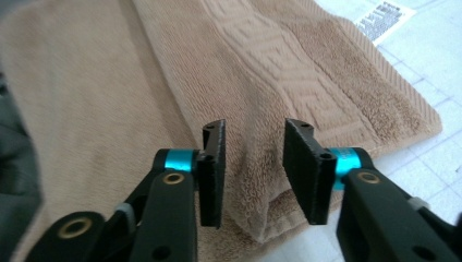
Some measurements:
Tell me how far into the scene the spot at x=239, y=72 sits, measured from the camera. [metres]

Approx. 0.171 m.

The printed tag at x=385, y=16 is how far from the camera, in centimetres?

Approx. 19.3 cm.

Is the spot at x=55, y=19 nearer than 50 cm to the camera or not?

Yes.

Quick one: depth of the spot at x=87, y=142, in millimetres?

Approx. 172 mm.

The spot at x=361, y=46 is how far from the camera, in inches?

Approx. 6.8 in.

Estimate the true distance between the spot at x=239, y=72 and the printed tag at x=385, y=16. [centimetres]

Approx. 13.4 cm.

